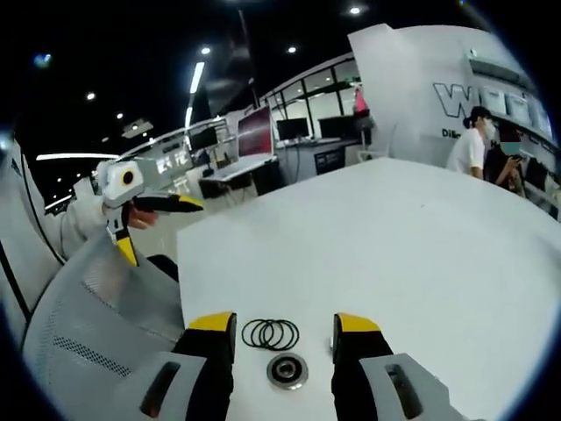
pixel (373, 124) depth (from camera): 194.9 centimeters.
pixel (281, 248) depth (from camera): 36.7 centimeters.
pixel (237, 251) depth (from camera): 38.8 centimeters.
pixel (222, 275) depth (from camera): 32.3 centimeters.
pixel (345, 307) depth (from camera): 21.8 centimeters.
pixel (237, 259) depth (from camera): 36.2 centimeters.
